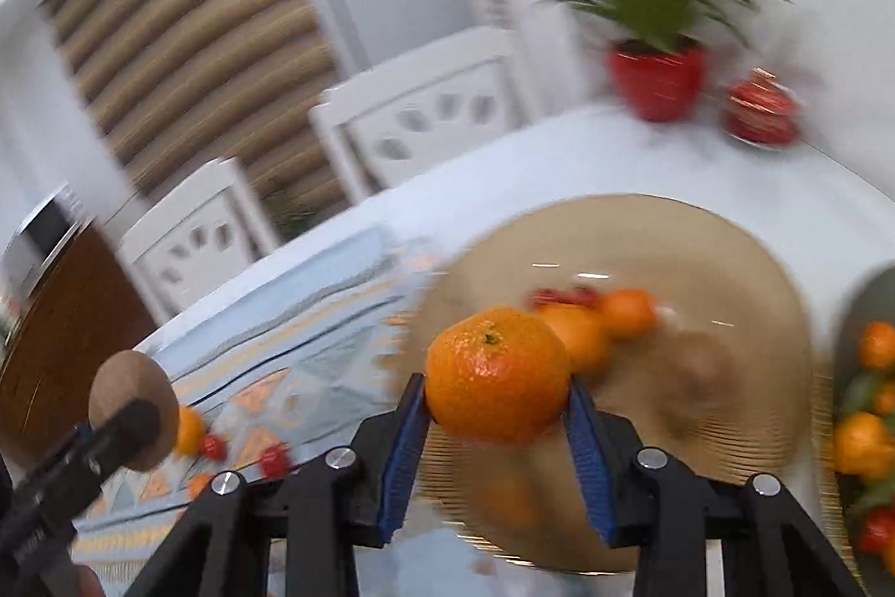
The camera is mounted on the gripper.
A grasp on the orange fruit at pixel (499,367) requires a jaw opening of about 1.6 inches.
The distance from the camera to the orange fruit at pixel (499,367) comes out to 4.0 inches.
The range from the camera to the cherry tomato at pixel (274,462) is 10.5 inches.
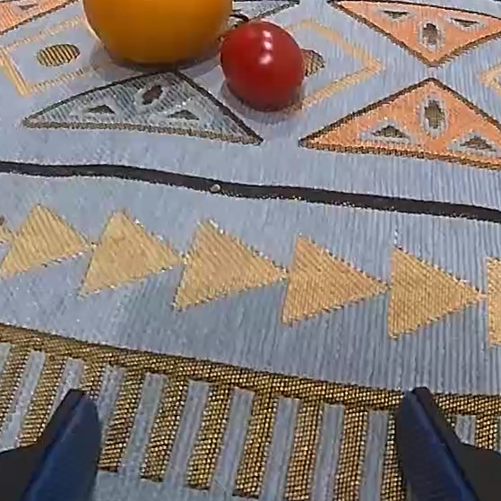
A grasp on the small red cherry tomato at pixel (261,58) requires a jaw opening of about 1.1 inches.
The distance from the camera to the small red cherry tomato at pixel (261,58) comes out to 6.8 inches.
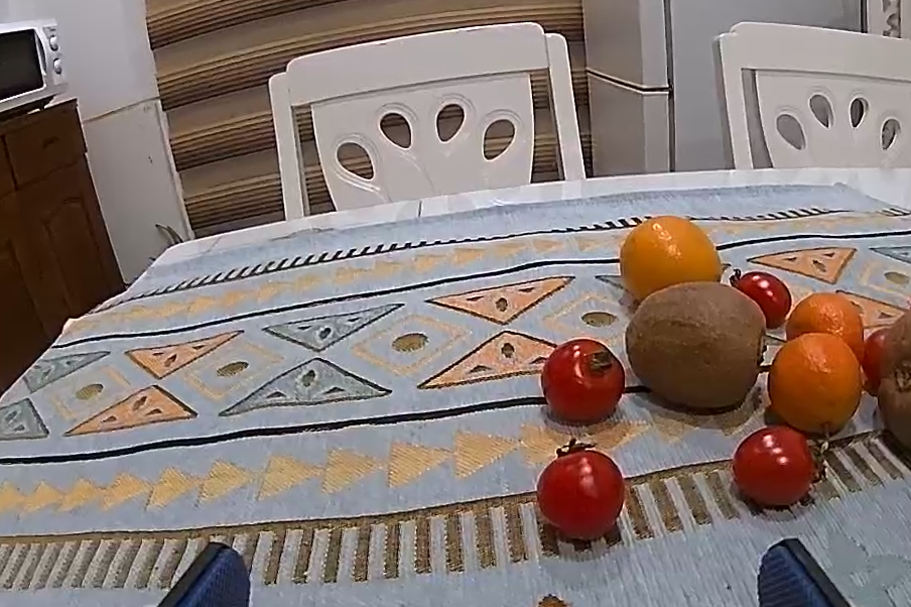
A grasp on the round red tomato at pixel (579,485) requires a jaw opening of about 1.1 inches.
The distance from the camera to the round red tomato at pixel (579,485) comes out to 7.6 inches.
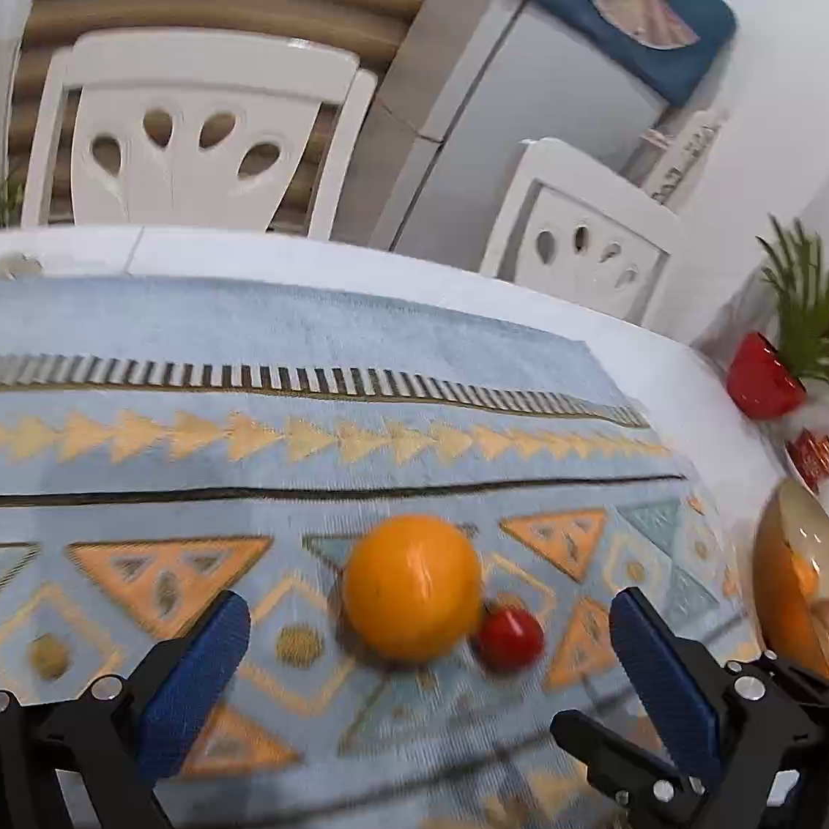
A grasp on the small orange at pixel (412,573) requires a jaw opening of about 2.0 inches.
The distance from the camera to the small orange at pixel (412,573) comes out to 5.8 inches.
